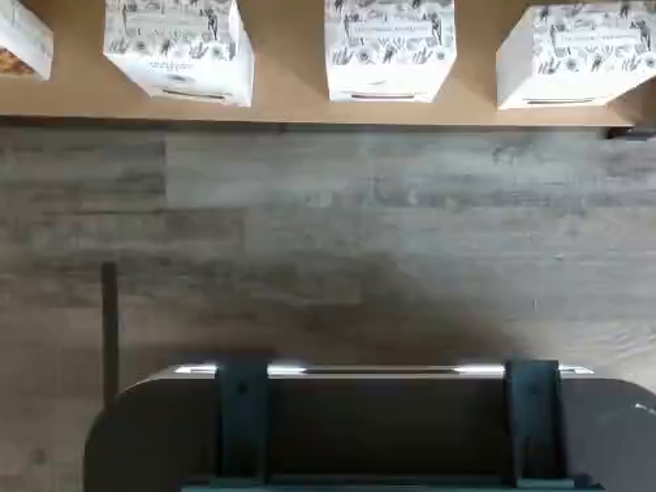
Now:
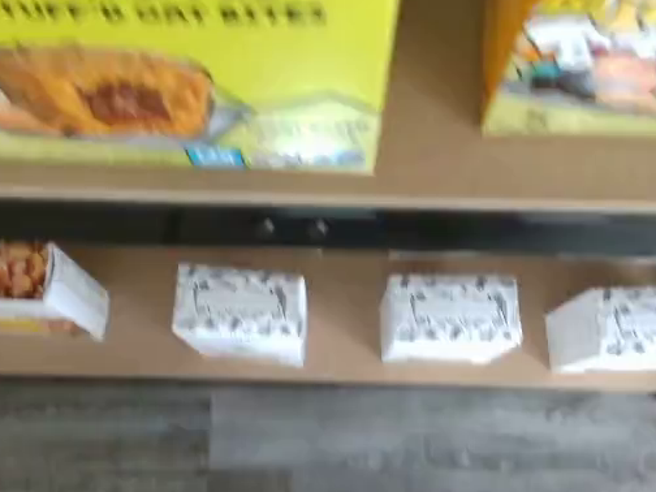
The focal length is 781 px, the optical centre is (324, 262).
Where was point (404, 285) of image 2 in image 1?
[338, 5]
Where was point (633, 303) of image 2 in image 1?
[570, 20]
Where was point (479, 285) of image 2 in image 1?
[415, 3]
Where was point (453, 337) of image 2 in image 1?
[386, 60]
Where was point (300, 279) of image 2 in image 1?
[231, 0]
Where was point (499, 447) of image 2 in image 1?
[446, 186]
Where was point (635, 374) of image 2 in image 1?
[580, 107]
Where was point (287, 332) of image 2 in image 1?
[218, 54]
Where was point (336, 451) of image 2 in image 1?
[288, 191]
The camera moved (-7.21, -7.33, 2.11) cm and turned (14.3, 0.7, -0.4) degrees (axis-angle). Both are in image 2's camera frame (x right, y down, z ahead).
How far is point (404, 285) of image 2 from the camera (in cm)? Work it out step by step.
Same point in image 1: (338, 5)
Lens distortion: small
Corrected for the turn = (338, 5) rotated by (-14.3, -0.7, 0.4) degrees = (329, 209)
Parallax in y = 209 − 285 = -76 px
Pixels from centre = 209 − 262 = -53 px
Depth = (focal length × move down − pixels from centre × move ahead) ÷ parallax = (781 × (-7.33) − (-53) × 2.11) ÷ (-76) = (-5724.73 − (-111.83)) ÷ (-76) = -5612.9 ÷ (-76) = 73.9 cm
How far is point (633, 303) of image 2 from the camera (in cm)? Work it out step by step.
Same point in image 1: (570, 20)
Lens distortion: small
Corrected for the turn = (570, 20) rotated by (-14.3, -0.7, 0.4) degrees = (550, 224)
Parallax in x = 550 − 633 = -83 px
Pixels from centre = 550 − 324 = 226 px
Depth = (focal length × move right − pixels from centre × move ahead) ÷ parallax = (781 × (-7.21) − 226 × 2.11) ÷ (-83) = (-5631.01 − 476.86) ÷ (-83) = -6107.87 ÷ (-83) = 73.6 cm
